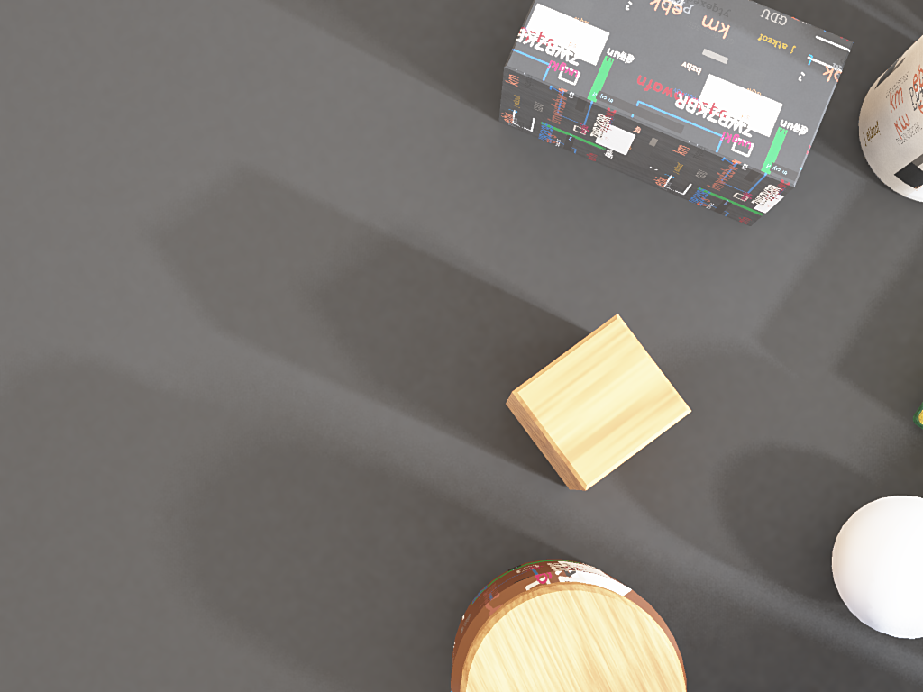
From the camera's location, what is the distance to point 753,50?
479 millimetres

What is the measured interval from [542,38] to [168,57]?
0.180 m

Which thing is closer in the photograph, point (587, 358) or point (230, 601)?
point (587, 358)

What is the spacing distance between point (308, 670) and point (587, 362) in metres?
0.183

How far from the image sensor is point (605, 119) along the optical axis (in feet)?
1.605

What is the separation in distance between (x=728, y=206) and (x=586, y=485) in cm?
14.8

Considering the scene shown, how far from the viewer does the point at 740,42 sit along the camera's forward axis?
47.9cm

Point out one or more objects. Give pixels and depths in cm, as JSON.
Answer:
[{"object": "block", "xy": [597, 405], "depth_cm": 46.5}]

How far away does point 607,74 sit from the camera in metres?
0.478

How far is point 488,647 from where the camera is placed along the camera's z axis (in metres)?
0.434

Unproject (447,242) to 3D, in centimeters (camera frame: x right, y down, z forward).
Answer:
(-0.6, -4.5, 54.7)

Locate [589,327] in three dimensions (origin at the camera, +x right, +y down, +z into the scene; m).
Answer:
(0.056, -0.008, 0.543)

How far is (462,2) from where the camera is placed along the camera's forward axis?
55.9 cm

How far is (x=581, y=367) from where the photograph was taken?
1.532ft

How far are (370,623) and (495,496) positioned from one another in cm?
7.6

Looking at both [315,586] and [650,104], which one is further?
[315,586]

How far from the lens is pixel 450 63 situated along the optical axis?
0.556 metres
